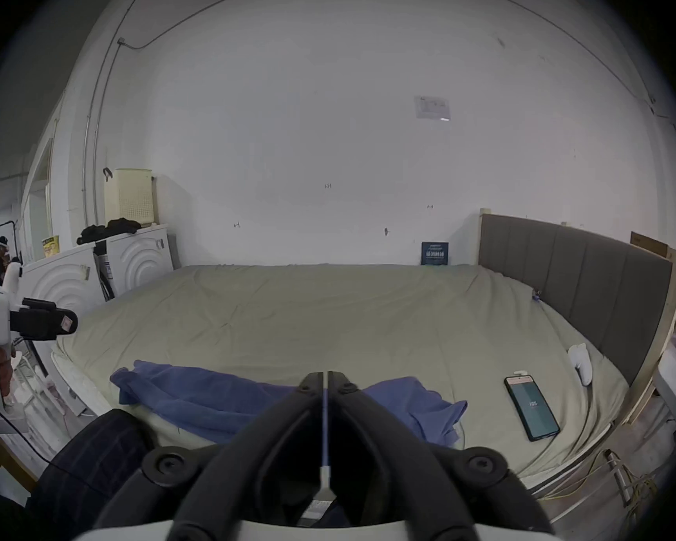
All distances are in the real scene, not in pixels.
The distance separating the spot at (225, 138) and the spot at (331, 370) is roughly 1596mm.
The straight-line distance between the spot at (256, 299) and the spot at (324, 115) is 1142mm.
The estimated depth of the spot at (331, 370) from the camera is 436mm.
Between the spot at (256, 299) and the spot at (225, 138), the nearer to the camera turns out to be the spot at (256, 299).
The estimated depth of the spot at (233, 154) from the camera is 1277mm.
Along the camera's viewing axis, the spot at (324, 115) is 1153mm out.
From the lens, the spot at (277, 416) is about 65mm away.
